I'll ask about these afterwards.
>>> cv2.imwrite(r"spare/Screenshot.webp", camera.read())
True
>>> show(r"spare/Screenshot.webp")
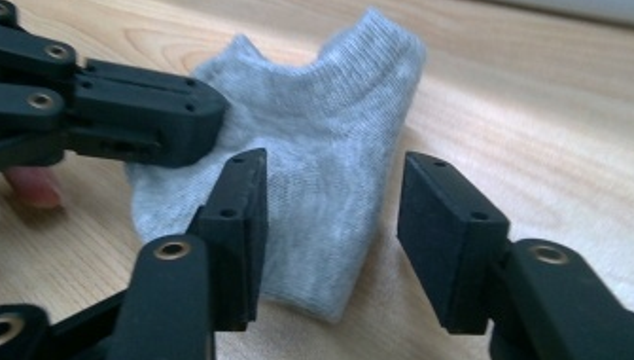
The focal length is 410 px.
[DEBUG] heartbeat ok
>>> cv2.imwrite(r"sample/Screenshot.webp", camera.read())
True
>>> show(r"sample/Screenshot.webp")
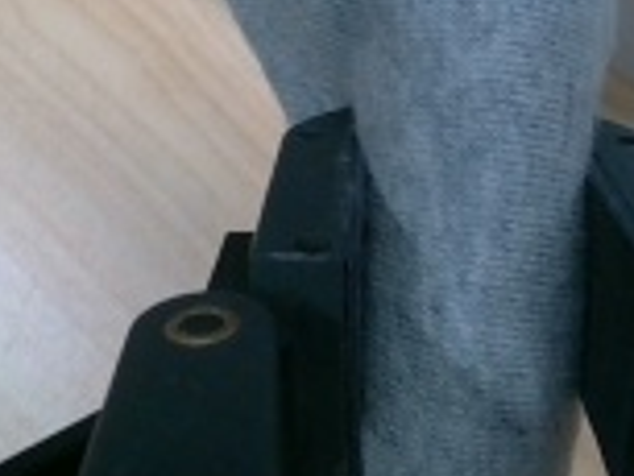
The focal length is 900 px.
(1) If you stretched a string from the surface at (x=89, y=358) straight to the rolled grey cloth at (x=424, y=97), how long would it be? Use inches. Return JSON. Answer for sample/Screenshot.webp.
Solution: {"value_in": 5.6}
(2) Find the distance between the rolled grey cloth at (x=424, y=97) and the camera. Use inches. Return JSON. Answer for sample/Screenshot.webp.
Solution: {"value_in": 3.3}
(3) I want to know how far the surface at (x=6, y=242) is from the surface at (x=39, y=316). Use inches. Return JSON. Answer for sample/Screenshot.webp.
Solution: {"value_in": 0.7}
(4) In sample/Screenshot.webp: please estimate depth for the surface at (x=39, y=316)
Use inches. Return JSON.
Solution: {"value_in": 8.2}
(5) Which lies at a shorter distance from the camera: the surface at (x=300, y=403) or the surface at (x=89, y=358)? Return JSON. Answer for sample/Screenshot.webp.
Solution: {"value": "surface at (x=300, y=403)"}
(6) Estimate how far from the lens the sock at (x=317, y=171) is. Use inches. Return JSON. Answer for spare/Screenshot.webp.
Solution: {"value_in": 3.9}
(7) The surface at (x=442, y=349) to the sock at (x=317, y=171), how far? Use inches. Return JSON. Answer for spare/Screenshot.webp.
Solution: {"value_in": 2.1}
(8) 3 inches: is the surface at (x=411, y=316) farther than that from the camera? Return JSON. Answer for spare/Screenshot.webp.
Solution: {"value": true}
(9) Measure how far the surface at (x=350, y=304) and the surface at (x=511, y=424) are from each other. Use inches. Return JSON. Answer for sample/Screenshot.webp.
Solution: {"value_in": 0.8}
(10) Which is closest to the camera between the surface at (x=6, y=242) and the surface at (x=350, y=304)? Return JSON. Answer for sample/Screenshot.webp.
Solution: {"value": "surface at (x=350, y=304)"}
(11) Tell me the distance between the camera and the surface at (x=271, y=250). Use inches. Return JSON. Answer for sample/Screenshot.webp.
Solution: {"value_in": 3.0}
